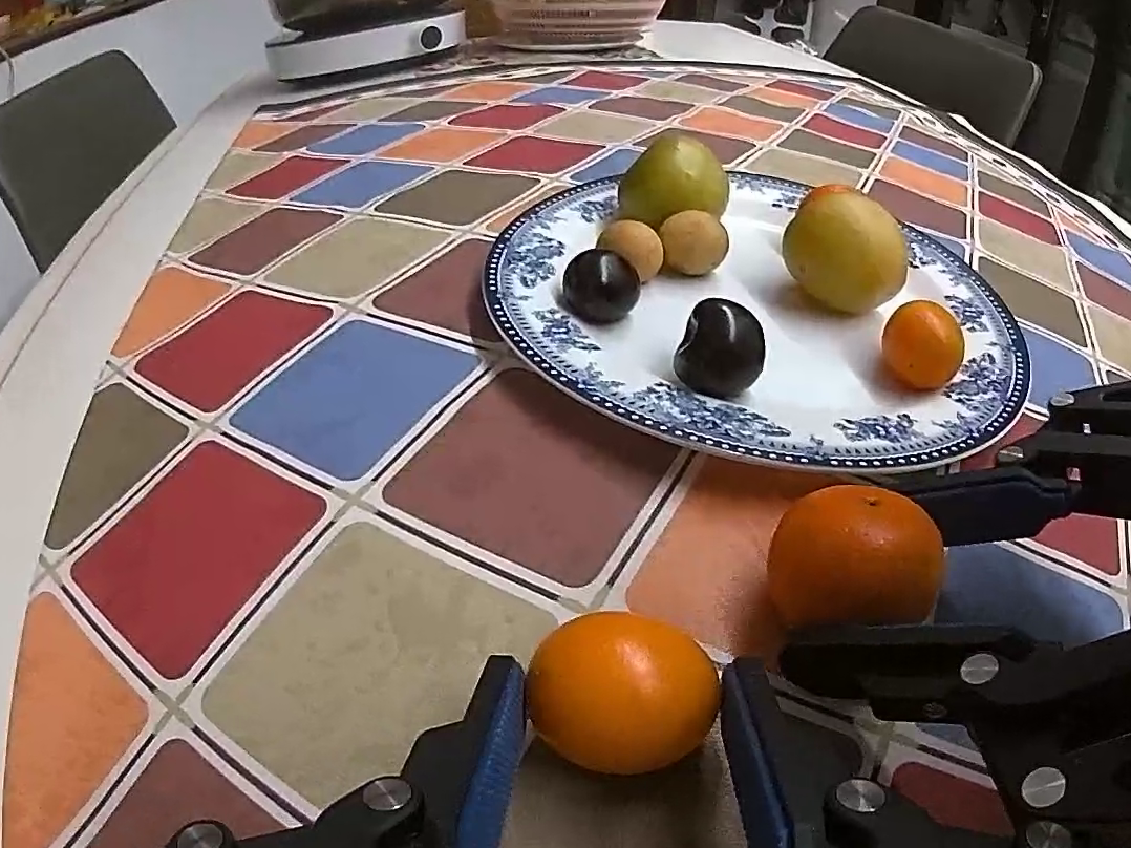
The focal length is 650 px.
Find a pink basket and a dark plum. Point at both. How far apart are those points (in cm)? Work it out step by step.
Pink basket: pixel (551, 4), depth ≈ 55.7 cm
Dark plum: pixel (720, 359), depth ≈ 18.9 cm
Difference in the image plane ≈ 53.5 cm
Depth difference = 55.7 − 18.9 = 36.8 cm
Total distance = √(difference in the image plane² + depth difference²) = √(53.5² + 36.8²) = 64.9 cm
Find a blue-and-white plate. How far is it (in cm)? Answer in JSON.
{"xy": [825, 407], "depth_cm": 19.9}
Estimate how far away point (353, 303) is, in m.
0.24
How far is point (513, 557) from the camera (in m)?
0.16
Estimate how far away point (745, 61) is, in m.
0.67
